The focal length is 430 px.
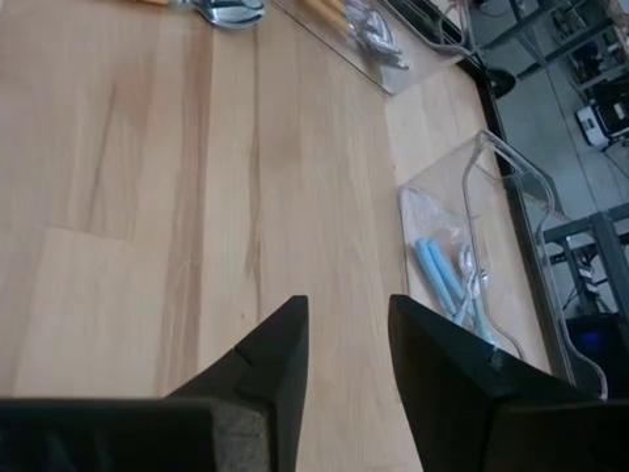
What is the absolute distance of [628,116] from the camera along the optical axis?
4.359 m

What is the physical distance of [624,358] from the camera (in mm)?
2039

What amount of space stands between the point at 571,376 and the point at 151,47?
0.642 metres

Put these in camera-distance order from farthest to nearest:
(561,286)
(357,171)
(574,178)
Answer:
(574,178)
(561,286)
(357,171)

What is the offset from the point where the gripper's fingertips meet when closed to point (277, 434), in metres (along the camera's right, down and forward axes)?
(-0.015, 0.011, -0.048)

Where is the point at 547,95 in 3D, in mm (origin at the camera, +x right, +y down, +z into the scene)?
(2415, -1465, 4382)

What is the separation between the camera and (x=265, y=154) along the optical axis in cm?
35.3

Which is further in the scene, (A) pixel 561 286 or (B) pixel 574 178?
(B) pixel 574 178

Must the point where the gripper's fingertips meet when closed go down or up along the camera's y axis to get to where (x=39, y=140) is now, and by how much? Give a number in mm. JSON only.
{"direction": "up", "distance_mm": 72}

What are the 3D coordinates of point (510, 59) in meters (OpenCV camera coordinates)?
(1.739, -1.567, 3.745)

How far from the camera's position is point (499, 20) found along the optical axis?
3.702 m

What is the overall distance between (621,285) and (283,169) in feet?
8.288

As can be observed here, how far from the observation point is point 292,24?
44.1 cm

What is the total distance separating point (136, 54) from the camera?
299mm

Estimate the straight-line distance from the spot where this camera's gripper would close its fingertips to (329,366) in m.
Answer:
0.229

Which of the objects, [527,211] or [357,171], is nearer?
[357,171]

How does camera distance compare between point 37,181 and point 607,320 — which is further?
point 607,320

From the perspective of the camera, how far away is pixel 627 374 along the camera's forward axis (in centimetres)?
200.9

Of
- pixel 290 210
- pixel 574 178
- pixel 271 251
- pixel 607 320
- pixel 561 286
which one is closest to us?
pixel 271 251

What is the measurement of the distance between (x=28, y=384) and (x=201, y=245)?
12.3cm

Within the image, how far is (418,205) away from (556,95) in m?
4.928

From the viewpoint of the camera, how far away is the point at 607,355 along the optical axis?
6.908 ft

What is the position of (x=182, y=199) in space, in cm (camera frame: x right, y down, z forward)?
(-8.9, -2.5, 28.5)

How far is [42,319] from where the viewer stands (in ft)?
0.686

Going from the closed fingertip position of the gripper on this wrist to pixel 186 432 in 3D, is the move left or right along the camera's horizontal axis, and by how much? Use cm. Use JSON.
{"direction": "left", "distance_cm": 2.0}

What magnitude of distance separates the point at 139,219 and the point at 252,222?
8.5 centimetres

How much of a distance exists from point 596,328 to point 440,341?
8.492 ft
